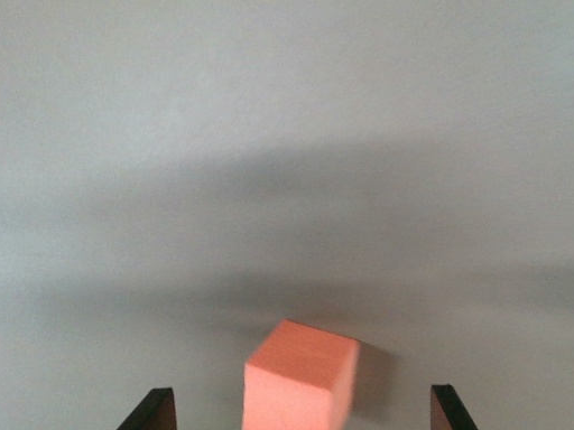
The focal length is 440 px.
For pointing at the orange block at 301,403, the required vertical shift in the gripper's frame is down.
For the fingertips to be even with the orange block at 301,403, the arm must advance 9 cm.
